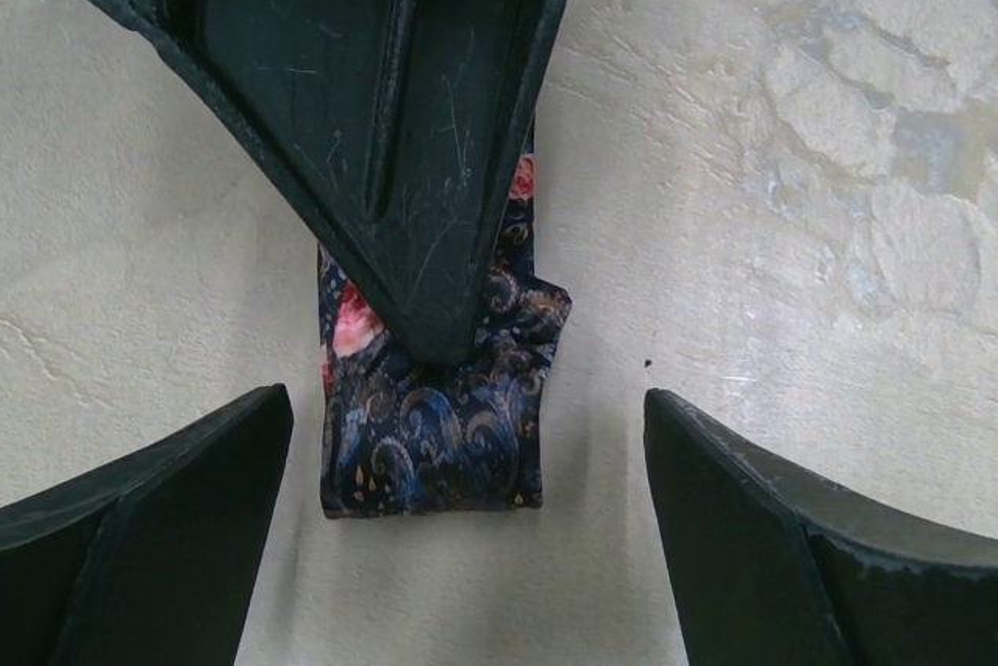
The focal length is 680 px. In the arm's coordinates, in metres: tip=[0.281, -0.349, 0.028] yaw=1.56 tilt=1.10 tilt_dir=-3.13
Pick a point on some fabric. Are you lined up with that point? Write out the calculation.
Fabric: pixel (431, 430)
Going straight down, the gripper lands at: (463, 404)
Offset right in the picture ≈ -0.005 m
Offset up in the picture ≈ -0.006 m
Picture right, in the arm's axes = (cos(yaw), sin(yaw)) = (cos(1.56), sin(1.56)) = (0.011, 1.000)
Picture up, in the arm's axes = (-sin(yaw), cos(yaw)) = (-1.000, 0.011)
Move = offset right · picture right + offset up · picture up = -0.005 · (0.011, 1.000) + (-0.006) · (-1.000, 0.011) = (0.006, -0.005) m
Target = tip + move = (0.281, -0.349) + (0.006, -0.005) = (0.287, -0.354) m
Distance to move = √(0.006² + (-0.005)²) = 0.008 m
Lined up (within 0.02 m)? 0.008 < 0.02, so yes
